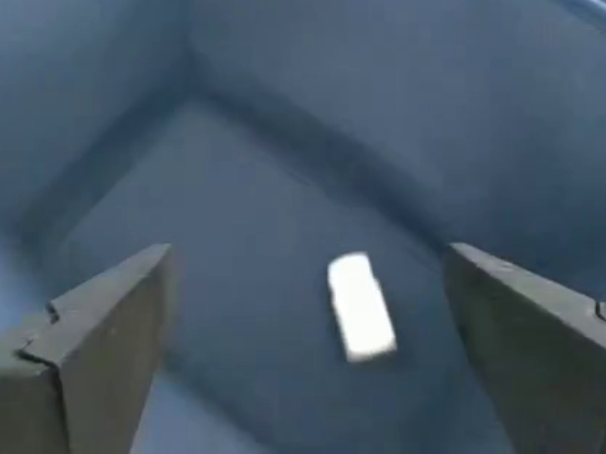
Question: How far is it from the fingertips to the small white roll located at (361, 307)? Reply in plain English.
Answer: The separation between the fingertips and the small white roll located at (361, 307) measures 30 cm.

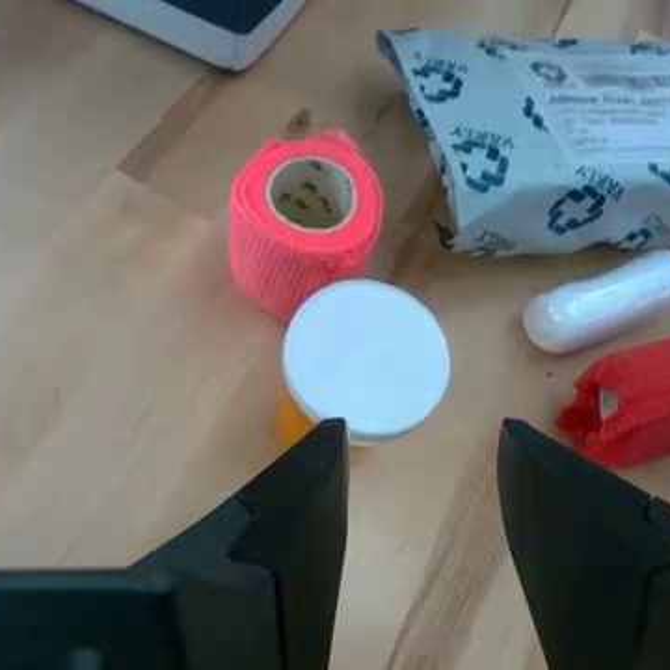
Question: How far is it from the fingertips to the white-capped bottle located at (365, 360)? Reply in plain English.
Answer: The separation between the fingertips and the white-capped bottle located at (365, 360) measures 5 cm.

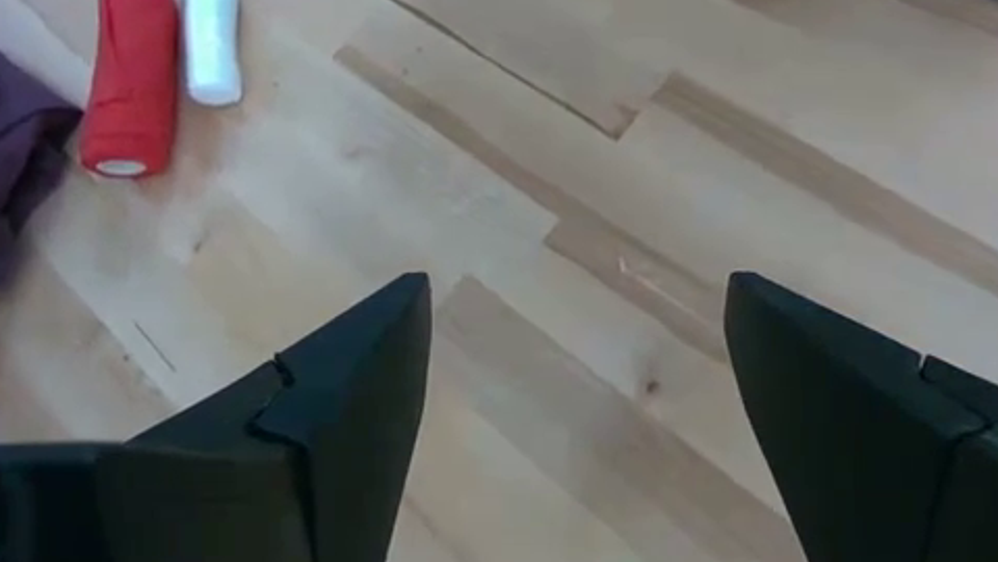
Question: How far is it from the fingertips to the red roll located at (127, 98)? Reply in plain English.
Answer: The separation between the fingertips and the red roll located at (127, 98) measures 32 cm.

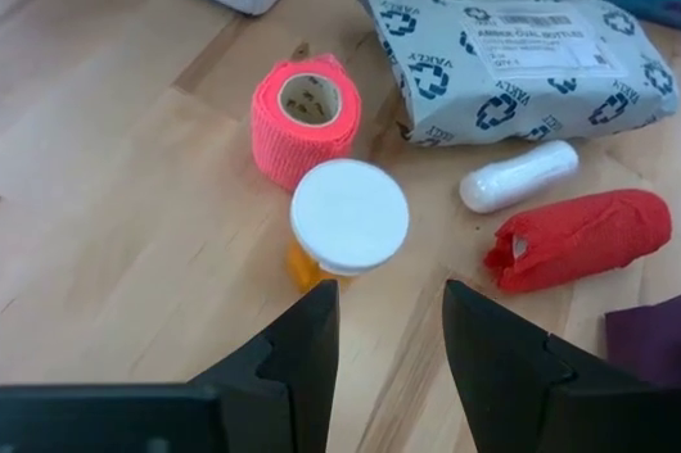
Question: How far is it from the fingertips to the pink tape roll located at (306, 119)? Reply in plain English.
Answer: The separation between the fingertips and the pink tape roll located at (306, 119) measures 12 cm.

